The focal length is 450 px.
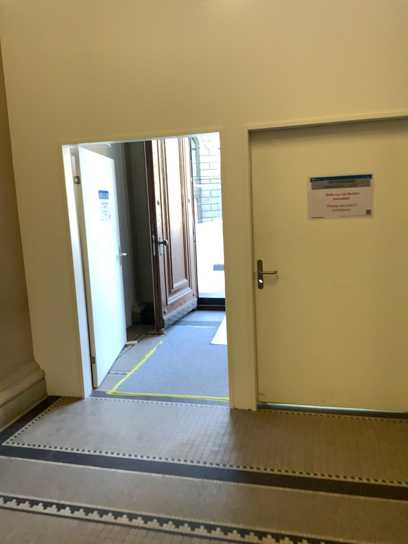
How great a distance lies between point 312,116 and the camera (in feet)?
9.59

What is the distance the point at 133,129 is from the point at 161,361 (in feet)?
7.29

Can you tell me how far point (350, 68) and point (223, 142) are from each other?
0.92 metres

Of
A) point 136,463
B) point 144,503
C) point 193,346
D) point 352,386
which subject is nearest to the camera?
point 144,503

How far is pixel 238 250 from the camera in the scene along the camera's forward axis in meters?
3.17

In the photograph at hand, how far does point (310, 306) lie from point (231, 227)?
0.79 m

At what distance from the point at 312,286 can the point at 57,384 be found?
87.0 inches

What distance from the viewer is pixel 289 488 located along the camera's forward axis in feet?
7.91

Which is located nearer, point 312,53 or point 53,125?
point 312,53

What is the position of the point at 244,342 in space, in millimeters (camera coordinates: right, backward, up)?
(298, -3264, -550)

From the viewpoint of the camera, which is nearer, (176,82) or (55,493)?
(55,493)

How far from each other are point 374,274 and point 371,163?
2.42ft

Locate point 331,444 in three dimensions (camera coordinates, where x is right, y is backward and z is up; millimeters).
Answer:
(800, -2816, -1110)

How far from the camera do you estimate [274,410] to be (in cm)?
334

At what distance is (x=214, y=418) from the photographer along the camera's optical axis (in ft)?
10.6

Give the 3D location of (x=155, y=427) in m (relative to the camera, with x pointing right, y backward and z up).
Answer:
(-0.33, -3.13, -1.12)

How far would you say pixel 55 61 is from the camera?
130 inches

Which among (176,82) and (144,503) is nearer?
(144,503)

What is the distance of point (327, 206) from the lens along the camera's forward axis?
3.09 m

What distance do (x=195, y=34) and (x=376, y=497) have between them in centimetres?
299

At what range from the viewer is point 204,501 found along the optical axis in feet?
7.66

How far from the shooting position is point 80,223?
3660 mm

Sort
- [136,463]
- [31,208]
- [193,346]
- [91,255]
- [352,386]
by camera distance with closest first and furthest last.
[136,463] < [352,386] < [31,208] < [91,255] < [193,346]
